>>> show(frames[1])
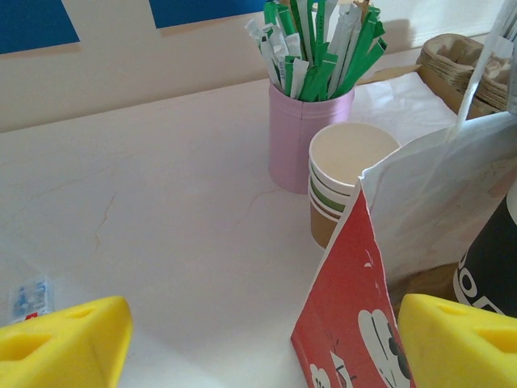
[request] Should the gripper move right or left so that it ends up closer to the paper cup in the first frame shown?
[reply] right
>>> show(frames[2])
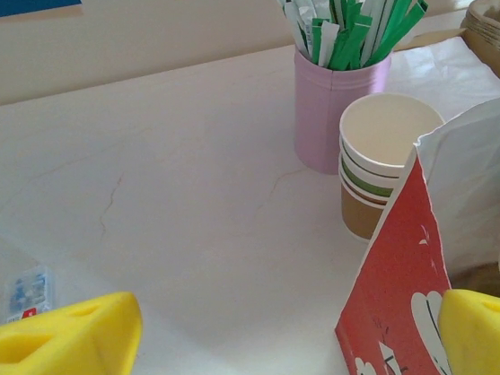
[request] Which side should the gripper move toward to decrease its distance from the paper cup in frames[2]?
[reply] right
